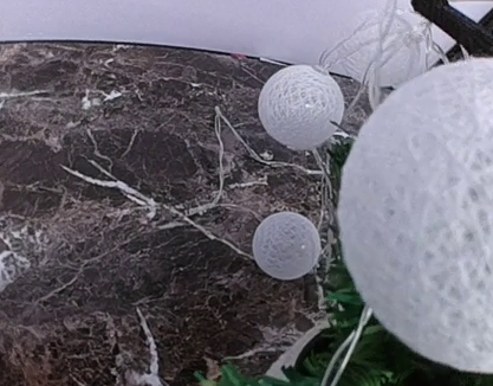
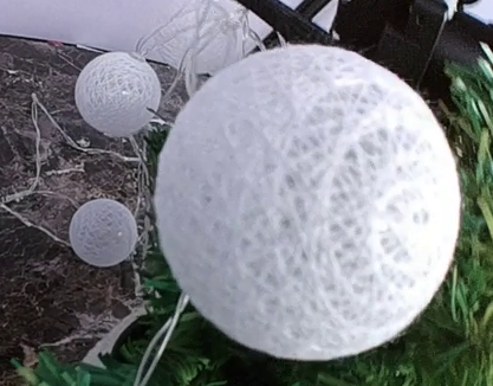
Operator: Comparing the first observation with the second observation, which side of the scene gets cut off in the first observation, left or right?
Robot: right
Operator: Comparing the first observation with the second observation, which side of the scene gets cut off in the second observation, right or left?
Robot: left
